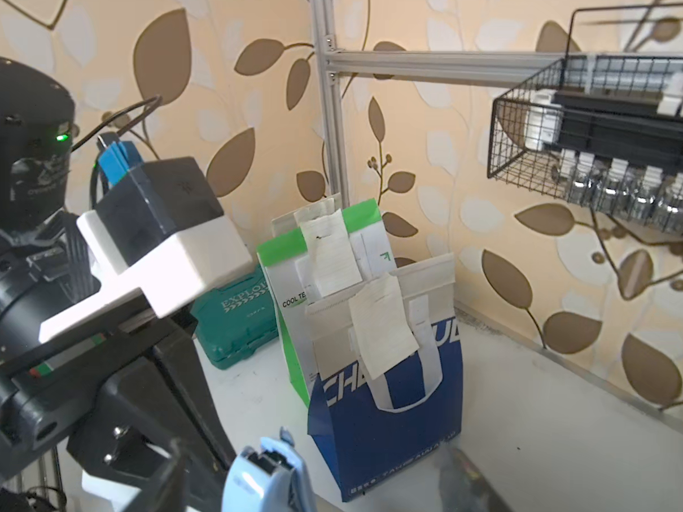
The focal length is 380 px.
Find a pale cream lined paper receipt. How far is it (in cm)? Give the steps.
Position in the image: (383, 332)
Endpoints: (368, 282), (393, 365)
Apparent size = √((393 - 368)² + (365 - 282)²) = 87 px
Real size ≈ 10.1 cm
Distance = focal length · real size / apparent size = 380 · 10.1 / 87 = 44.1 cm
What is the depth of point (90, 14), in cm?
56.2
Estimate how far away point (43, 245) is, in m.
0.214
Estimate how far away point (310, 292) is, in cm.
56.2
